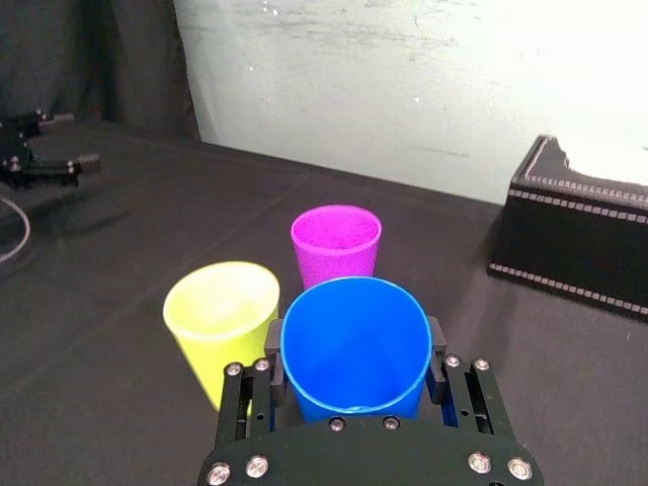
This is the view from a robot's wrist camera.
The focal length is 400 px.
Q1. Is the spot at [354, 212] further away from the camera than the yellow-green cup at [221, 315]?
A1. yes

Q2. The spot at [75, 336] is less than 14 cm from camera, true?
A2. no

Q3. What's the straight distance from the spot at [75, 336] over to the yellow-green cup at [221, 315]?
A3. ~14.8 cm

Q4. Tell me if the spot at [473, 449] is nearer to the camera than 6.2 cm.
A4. no

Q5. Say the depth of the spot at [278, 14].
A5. ~80.2 cm

